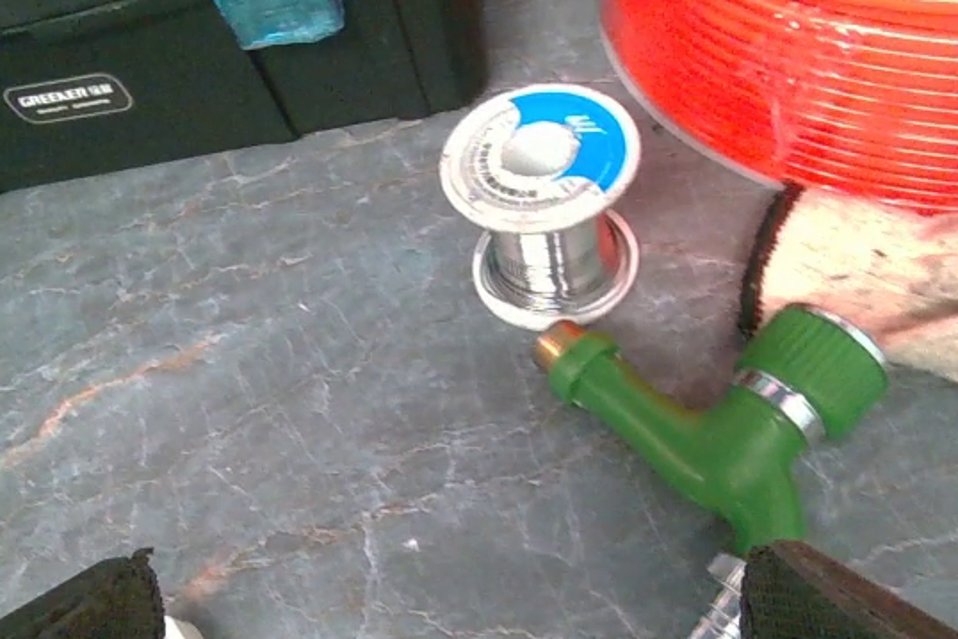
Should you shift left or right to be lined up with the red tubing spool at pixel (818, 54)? right
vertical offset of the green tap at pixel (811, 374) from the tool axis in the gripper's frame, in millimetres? The up/down offset of the green tap at pixel (811, 374) from the tool axis, in the gripper frame, is 22 mm down.
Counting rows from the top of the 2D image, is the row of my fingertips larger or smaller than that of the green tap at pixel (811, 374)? The row number is larger for the fingertips.
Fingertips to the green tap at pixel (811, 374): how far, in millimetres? Something like 150 mm.
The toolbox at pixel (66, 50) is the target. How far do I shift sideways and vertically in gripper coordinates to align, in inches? The alignment correction needed for the toolbox at pixel (66, 50) in the gripper frame is 6.2 in to the left and 2.2 in up.
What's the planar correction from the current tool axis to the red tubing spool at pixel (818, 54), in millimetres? Move 118 mm to the right and 59 mm up.
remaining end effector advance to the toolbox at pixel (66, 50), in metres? Still 0.243 m.
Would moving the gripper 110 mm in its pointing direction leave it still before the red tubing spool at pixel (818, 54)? yes
